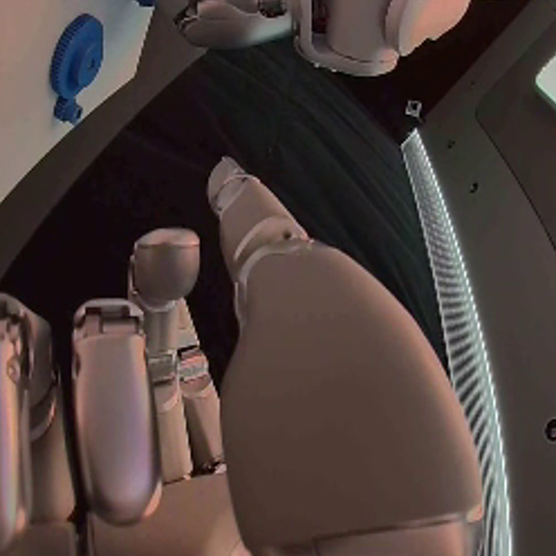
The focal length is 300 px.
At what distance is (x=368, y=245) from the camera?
1.468 m

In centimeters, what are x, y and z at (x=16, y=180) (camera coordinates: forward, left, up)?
(20.0, 22.7, 7.3)

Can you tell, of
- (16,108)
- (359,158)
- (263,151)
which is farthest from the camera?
(359,158)

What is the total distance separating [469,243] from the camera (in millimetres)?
1888

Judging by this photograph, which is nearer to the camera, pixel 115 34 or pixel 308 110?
pixel 115 34

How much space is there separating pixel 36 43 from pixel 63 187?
215 millimetres

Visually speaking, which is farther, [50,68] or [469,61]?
[469,61]

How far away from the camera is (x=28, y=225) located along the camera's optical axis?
0.270 metres

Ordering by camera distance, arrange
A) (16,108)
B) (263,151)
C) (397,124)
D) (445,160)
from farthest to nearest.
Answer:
(397,124) > (445,160) > (263,151) > (16,108)

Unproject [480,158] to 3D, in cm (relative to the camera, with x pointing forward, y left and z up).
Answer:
(208.8, -162.8, 76.7)

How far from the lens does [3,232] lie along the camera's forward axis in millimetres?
223

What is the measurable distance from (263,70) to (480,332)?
1.714 metres

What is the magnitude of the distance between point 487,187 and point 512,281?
713mm

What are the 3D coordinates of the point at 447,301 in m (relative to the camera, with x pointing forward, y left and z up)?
(1.839, -1.113, -0.112)

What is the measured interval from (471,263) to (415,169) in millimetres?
1242

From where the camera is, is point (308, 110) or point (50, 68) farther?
point (308, 110)

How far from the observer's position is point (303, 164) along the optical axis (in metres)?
1.355

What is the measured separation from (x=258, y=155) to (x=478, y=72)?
2.804m

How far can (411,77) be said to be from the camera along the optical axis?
288.9 cm

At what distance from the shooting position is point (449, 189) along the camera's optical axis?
2.283 meters

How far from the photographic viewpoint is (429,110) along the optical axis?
3.029 m

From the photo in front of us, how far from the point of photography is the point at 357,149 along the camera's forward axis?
6.648 ft

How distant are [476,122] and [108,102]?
9.593 ft
